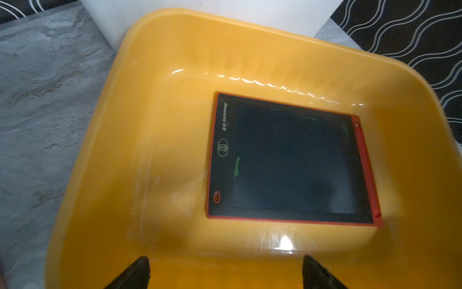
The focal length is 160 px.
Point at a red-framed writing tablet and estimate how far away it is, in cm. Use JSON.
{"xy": [290, 160], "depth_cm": 18.3}
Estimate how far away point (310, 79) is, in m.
0.204
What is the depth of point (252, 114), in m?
0.184
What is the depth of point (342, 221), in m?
0.185
